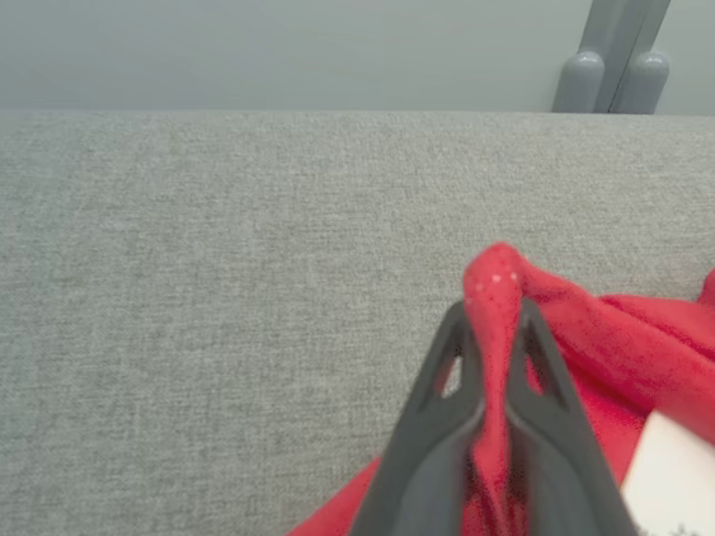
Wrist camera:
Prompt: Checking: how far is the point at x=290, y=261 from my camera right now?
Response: 19.6 centimeters

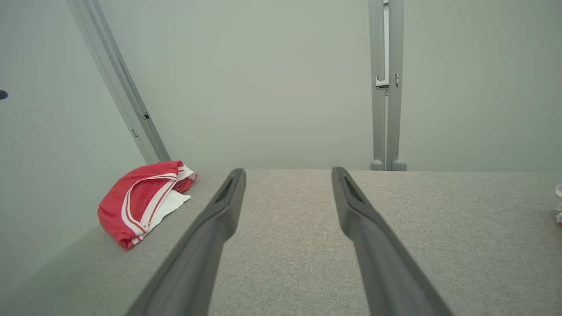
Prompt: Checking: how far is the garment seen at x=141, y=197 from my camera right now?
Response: 44.4 centimeters

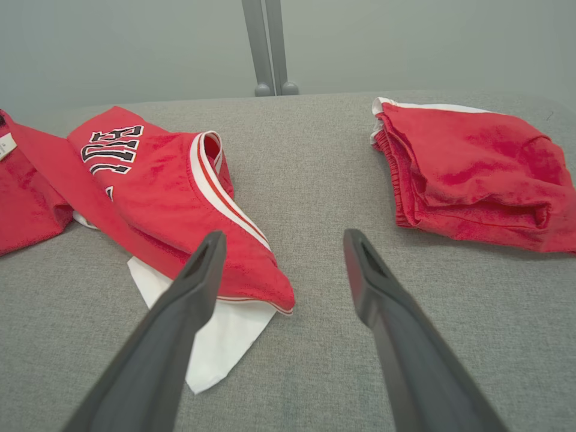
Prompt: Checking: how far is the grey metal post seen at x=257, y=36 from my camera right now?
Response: 62.3 centimeters

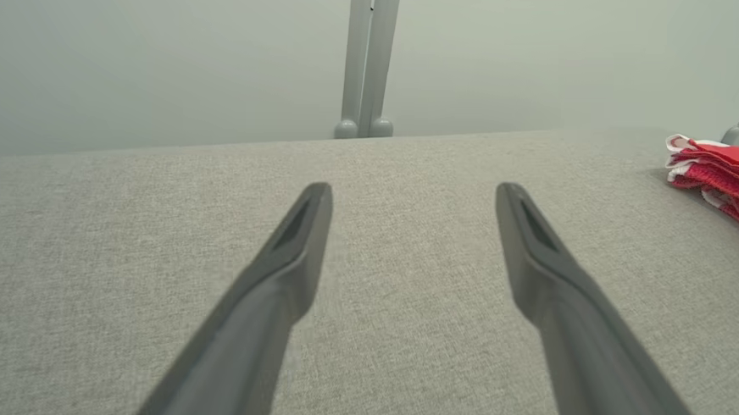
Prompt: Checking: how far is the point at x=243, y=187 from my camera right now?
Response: 30.9 centimeters

